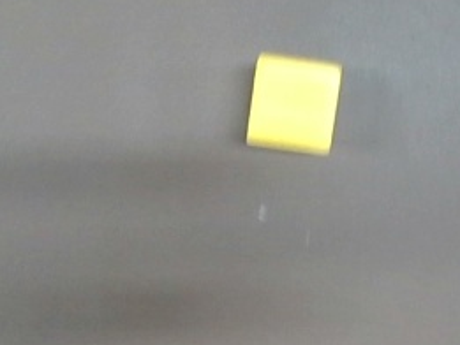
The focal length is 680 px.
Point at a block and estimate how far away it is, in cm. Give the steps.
Pixel: (293, 88)
Opposite edges: (288, 150), (300, 58)
Size in pixels = √((300 − 288)² + (150 − 58)²) = 93 px
Real size ≈ 5.4 cm
Depth = focal length × real size / size in pixels = 680 × 5.4 / 93 = 39.5 cm
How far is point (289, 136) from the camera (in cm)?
40.6
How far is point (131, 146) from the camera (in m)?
0.453
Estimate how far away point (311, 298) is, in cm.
46.7
